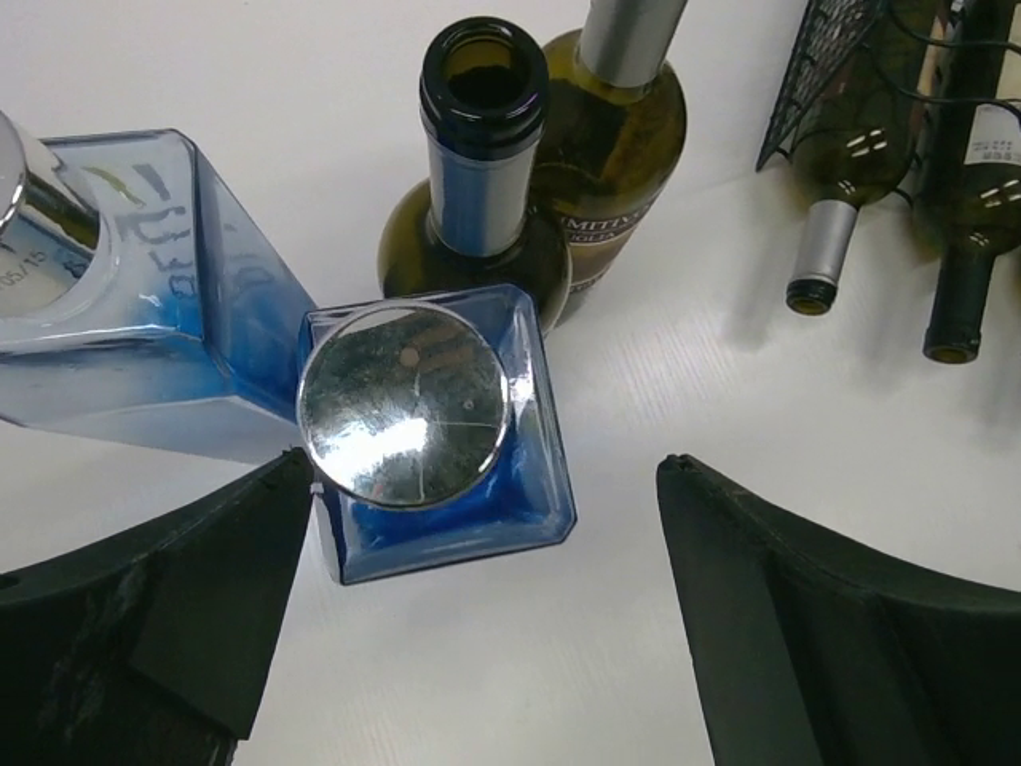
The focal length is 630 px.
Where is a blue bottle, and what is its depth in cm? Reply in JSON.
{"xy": [431, 431], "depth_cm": 11.6}
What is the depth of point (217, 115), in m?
0.43
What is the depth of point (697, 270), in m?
0.44
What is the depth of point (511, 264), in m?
0.20
